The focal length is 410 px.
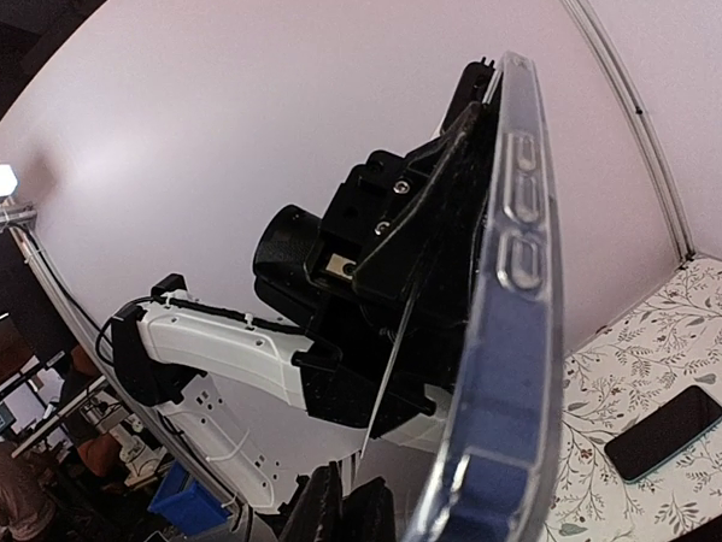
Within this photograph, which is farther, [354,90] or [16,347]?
[16,347]

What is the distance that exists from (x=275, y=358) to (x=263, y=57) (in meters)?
0.46

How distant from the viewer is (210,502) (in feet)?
2.30

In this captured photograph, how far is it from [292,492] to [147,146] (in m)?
0.55

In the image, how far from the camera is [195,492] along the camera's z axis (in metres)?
0.69

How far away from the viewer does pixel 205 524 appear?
2.335 ft

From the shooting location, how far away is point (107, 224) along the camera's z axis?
60.5 cm

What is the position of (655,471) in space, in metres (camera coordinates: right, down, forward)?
(0.321, 0.219, 0.331)

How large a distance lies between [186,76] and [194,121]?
0.244 ft

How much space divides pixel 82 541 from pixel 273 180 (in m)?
3.46

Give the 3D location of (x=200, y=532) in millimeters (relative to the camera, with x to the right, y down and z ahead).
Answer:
(-348, 564, 717)

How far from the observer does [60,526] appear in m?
2.16

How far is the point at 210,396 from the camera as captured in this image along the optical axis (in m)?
0.43

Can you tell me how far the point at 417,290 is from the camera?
147mm

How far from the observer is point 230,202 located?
60.1 cm

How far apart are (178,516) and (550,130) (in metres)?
1.02

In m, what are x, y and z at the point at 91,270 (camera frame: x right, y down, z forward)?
(-0.480, -0.002, 0.624)

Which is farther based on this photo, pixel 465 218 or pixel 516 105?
pixel 465 218

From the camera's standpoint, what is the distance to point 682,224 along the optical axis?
0.59m

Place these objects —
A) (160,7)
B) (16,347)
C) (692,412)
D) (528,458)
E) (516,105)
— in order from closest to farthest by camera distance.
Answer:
(528,458), (516,105), (692,412), (160,7), (16,347)

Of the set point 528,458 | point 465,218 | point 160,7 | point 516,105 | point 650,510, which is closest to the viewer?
point 528,458

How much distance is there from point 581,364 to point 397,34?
0.57m

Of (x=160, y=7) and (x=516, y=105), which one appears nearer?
(x=516, y=105)
